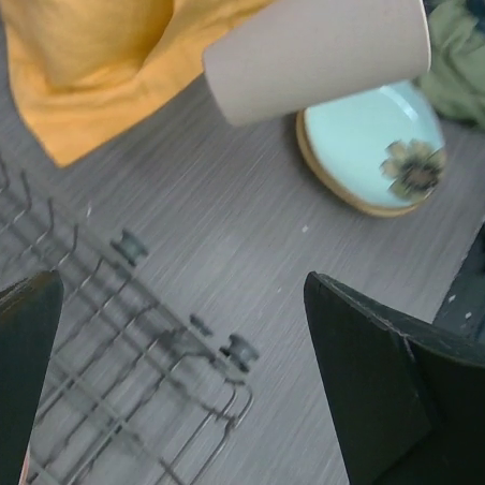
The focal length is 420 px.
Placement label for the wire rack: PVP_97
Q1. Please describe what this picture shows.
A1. The picture shows a wire rack, a yellow cloth, a pale cup and a light blue plate with a flower-shaped item on a grey surface, with dark gripper fingers in the foreground.

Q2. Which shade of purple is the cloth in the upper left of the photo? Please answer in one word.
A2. Yellow

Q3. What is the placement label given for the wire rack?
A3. The placement label for the wire rack is PVP_97.

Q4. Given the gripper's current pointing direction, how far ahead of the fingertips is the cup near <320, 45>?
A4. ~159 millimetres

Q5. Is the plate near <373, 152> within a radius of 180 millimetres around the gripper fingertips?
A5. No

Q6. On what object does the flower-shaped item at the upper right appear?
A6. On the light blue plate

